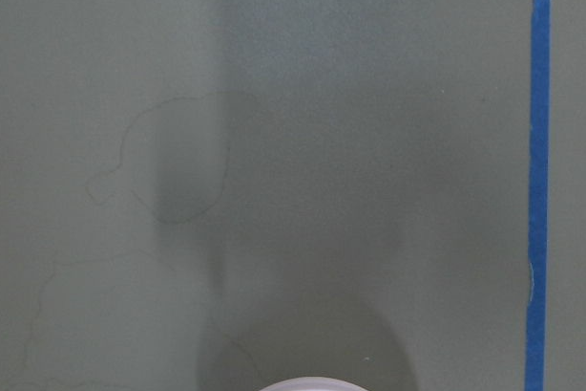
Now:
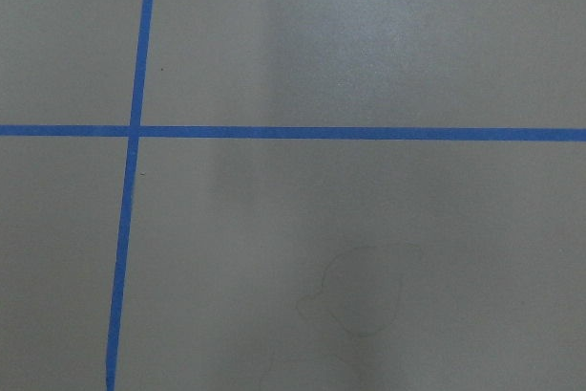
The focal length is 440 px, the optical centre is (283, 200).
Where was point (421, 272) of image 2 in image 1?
[257, 131]
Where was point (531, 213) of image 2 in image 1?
[406, 40]
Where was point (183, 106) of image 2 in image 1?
out of view
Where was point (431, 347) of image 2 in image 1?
[272, 232]
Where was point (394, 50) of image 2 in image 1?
out of view
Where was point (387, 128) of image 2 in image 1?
out of view
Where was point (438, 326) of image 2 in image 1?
[281, 203]
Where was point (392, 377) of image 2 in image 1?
[220, 275]
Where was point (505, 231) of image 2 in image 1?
[371, 68]
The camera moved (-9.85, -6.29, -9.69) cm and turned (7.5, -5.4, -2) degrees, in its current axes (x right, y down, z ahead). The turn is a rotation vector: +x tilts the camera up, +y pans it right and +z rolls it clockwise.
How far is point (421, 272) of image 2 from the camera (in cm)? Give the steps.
In image 1: (257, 131)
Lens distortion: small
With the camera's turn undone = (257, 131) rotated by (-7.5, 5.4, 2) degrees = (300, 189)
Disparity in x = 300 - 421 = -121 px
Pixels from centre = 300 - 283 = 17 px
Depth = (focal length * move right - pixels from centre * move ahead) / disparity = (440 * (-9.85) - 17 * (-9.69)) / (-121) = (-4334 - (-164.73)) / (-121) = -4169.27 / (-121) = 34.5 cm
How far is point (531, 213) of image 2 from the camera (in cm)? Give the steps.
In image 1: (406, 40)
Lens distortion: small
With the camera's turn undone = (406, 40) rotated by (-7.5, 5.4, 2) degrees = (451, 104)
Disparity in y = 104 - 213 = -109 px
Pixels from centre = 104 - 200 = -96 px
Depth = (focal length * move down - pixels from centre * move ahead) / disparity = (440 * (-6.29) - (-96) * (-9.69)) / (-109) = (-2767.6 - 930.24) / (-109) = -3697.84 / (-109) = 33.9 cm
